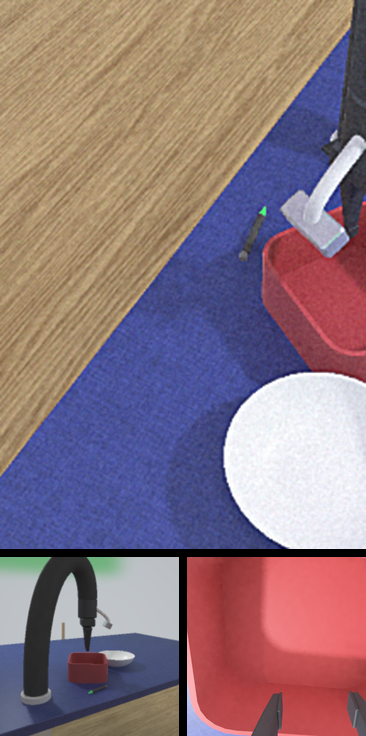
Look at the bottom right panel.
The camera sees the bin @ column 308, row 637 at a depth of 20.3 cm.
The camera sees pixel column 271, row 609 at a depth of 19.5 cm.
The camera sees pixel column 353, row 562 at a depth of 16.8 cm.
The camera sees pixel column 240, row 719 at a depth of 18.2 cm.
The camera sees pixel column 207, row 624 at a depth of 16.4 cm.
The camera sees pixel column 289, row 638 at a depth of 20.6 cm.
